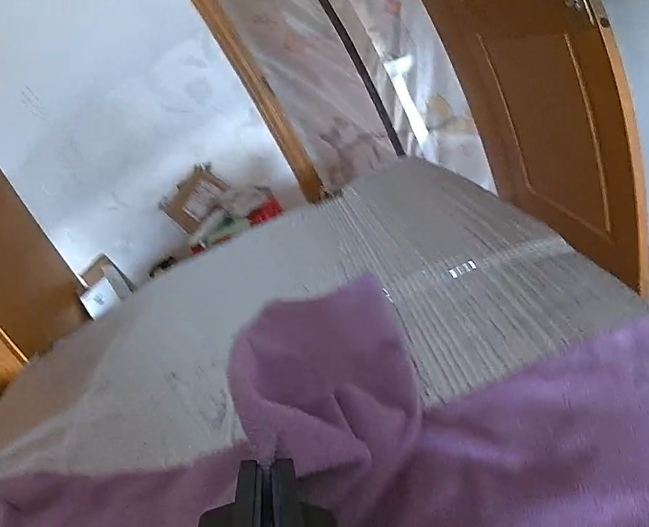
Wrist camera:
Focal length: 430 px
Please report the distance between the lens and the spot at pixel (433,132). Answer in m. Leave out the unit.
1.86
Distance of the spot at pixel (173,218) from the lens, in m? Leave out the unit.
1.40
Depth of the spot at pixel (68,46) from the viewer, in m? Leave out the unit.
1.21
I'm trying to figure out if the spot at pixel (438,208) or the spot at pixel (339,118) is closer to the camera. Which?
spot at pixel (438,208)
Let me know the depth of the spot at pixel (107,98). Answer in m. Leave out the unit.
1.32
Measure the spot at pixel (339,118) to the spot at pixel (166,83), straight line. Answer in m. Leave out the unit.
0.74
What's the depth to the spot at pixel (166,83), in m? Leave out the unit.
1.35
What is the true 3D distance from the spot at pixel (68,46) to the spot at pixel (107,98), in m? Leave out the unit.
0.28
